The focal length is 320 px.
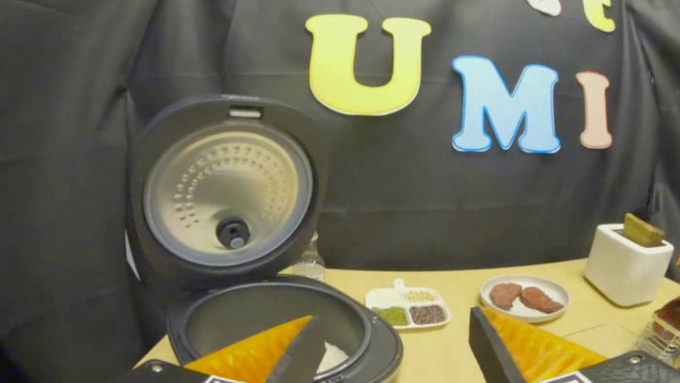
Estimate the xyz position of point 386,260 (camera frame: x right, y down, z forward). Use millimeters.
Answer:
(128, 228, 874)

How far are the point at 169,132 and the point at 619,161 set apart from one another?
128.7cm

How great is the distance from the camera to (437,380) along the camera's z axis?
370 mm

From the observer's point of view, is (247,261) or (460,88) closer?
(247,261)

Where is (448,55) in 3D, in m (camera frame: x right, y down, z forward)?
(0.298, -0.440, 0.765)

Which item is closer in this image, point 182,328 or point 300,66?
point 182,328

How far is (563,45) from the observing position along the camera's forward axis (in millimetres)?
725

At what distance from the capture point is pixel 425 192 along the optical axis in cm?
83.7

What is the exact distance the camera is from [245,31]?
2.429 ft

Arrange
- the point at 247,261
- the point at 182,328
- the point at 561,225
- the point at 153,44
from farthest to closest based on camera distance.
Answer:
the point at 561,225 → the point at 153,44 → the point at 247,261 → the point at 182,328

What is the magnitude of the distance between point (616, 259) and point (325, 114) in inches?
33.02

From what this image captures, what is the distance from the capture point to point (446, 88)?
2.565 feet

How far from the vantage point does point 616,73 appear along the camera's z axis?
0.718 m

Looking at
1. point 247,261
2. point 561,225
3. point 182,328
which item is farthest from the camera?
point 561,225

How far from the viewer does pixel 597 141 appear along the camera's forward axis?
30.41 inches

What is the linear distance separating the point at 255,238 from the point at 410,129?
562 mm

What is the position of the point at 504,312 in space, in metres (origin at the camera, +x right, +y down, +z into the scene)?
(0.305, 0.280, 0.502)

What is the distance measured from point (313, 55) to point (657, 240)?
39.54 inches

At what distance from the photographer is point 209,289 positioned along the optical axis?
0.374m

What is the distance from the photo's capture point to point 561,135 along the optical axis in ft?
2.561

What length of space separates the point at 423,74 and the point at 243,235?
0.677m

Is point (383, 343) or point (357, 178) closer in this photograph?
point (383, 343)

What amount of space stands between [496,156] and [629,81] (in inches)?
28.74
